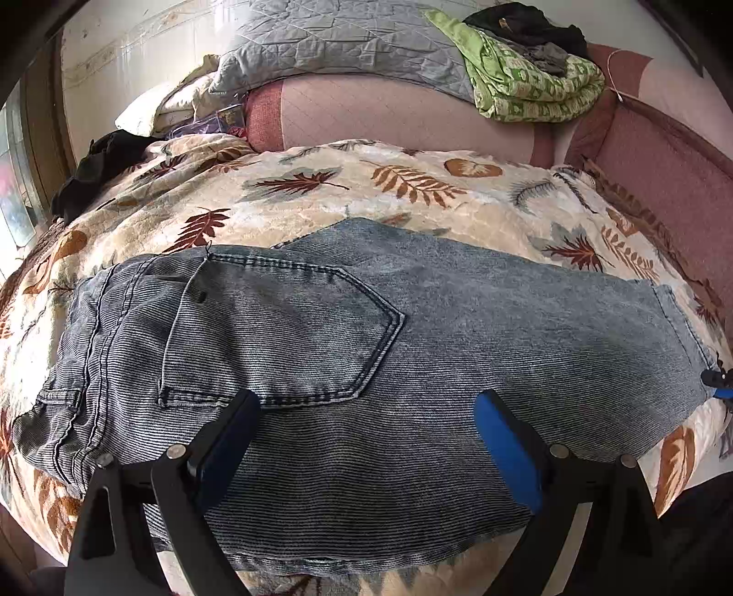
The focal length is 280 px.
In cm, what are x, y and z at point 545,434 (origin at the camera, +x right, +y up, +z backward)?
(9.5, -6.2, -11.6)

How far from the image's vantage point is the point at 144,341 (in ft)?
0.363

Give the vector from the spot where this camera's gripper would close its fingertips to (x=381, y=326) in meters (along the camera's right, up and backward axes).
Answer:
(0.010, 0.028, -0.028)

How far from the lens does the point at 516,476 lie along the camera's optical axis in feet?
0.225

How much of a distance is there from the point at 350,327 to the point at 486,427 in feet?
0.295

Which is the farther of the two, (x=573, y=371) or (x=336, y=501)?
(x=573, y=371)

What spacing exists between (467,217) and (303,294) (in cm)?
21.4

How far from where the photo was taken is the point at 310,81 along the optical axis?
1.470 feet

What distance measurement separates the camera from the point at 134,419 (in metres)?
0.094

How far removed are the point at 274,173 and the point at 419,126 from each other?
1.161 feet

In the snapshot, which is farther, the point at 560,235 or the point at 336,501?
the point at 560,235

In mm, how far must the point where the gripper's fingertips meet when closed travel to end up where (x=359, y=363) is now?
16

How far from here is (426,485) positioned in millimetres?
96

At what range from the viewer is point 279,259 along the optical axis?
183mm

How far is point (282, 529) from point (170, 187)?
1.642 ft

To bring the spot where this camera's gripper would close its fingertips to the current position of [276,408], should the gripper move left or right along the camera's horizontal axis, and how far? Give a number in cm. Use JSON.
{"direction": "left", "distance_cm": 4.0}

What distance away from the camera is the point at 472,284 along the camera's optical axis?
7.66 inches

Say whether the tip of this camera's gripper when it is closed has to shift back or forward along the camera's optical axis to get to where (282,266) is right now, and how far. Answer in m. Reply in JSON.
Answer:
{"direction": "forward", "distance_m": 0.049}

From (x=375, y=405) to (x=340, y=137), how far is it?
0.577 metres

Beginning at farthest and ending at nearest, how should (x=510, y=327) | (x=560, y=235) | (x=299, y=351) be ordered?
(x=560, y=235), (x=510, y=327), (x=299, y=351)

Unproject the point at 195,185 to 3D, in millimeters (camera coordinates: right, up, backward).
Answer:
(-265, 202, -347)

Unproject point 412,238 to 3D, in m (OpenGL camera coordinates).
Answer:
(0.039, 0.063, -0.222)

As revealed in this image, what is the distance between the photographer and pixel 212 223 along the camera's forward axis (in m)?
0.272

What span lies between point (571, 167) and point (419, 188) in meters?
0.602

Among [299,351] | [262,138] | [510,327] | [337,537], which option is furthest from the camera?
[262,138]

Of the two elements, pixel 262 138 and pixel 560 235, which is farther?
pixel 262 138

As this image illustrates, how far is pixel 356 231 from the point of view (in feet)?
0.733
